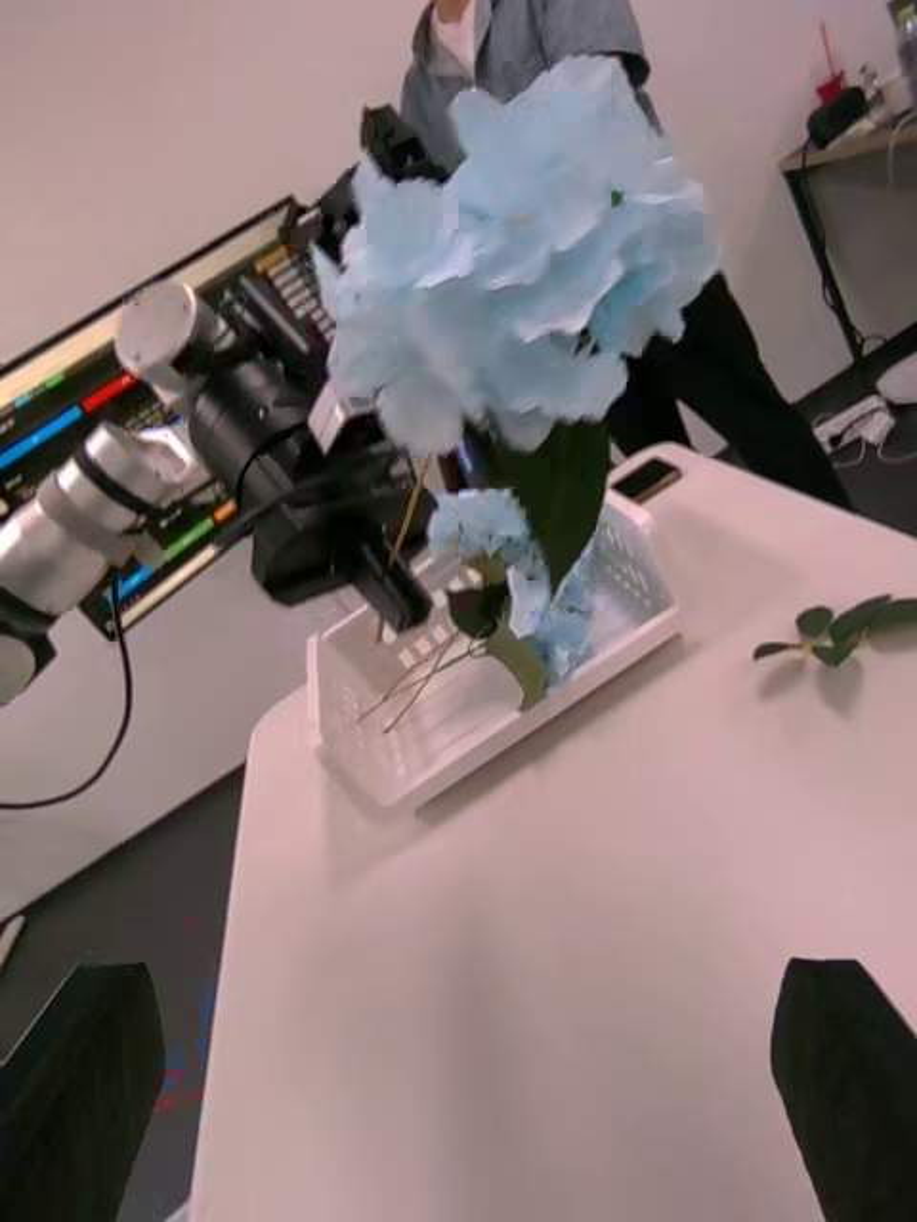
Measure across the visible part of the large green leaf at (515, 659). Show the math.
Physical span ~ 7.1 cm
Edges: (497, 630), (539, 698)
Span in the image = sqrt((539 - 497)**2 + (698 - 630)**2) = 80 px
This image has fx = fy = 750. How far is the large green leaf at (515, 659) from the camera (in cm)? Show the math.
Distance = focal length * physical span / span in the image = 750 * 7.1 / 80 = 66.6 cm
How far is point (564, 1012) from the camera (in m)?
0.467
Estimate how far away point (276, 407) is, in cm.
44.5
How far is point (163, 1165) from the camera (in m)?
1.559
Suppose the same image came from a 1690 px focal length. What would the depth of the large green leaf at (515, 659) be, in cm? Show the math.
Distance = focal length * physical span / span in the image = 1690 * 7.1 / 80 = 150.0 cm
